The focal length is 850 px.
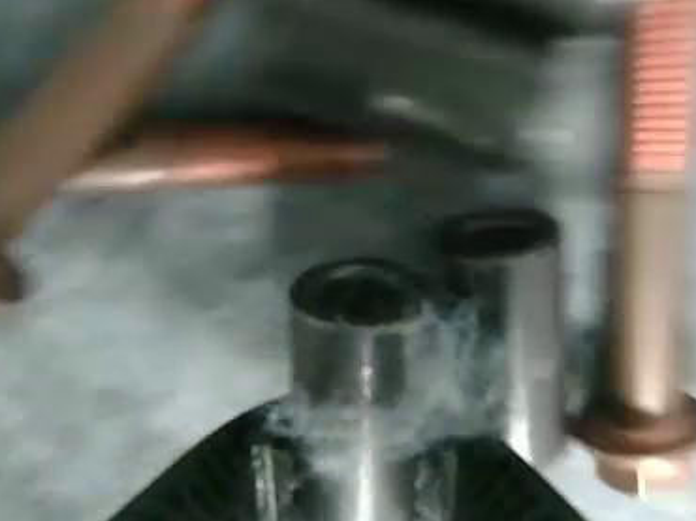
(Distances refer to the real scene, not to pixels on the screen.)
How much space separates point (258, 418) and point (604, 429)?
50 mm

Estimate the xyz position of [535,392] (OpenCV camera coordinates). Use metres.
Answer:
(0.026, 0.018, 0.115)

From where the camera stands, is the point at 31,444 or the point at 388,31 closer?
the point at 388,31

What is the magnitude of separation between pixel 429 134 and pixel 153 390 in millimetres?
65

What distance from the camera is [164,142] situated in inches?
4.40

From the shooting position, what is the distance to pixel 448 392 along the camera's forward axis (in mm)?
110

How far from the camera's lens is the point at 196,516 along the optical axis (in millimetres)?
101

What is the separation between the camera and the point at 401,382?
107 millimetres

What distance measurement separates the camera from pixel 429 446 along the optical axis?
112 millimetres

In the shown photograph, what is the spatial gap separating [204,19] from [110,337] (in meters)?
0.05

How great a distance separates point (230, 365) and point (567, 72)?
6.6 centimetres

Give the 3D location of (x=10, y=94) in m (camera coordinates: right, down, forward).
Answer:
(-0.044, -0.022, 0.116)

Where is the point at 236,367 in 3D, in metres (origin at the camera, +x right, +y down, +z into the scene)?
(-0.017, 0.017, 0.133)

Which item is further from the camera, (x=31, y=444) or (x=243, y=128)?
(x=31, y=444)

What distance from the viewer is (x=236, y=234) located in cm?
12.3

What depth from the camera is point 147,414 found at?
13.7 centimetres

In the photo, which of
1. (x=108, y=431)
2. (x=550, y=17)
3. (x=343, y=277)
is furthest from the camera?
(x=108, y=431)

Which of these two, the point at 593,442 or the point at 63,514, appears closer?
the point at 593,442

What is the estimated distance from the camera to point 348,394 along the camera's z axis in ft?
0.35

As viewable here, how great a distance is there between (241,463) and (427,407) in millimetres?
25

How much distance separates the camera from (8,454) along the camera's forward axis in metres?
0.14

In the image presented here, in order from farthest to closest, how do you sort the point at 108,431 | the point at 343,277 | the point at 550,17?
the point at 108,431 → the point at 343,277 → the point at 550,17
